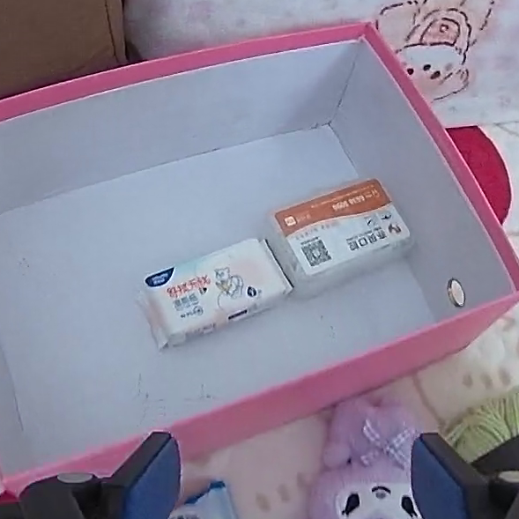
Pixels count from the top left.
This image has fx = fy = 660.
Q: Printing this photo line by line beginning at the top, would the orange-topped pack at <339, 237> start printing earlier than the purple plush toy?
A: yes
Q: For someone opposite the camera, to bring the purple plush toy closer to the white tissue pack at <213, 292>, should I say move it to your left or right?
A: right
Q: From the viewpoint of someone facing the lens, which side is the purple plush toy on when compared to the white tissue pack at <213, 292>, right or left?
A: left
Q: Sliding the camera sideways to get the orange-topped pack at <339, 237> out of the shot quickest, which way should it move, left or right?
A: left
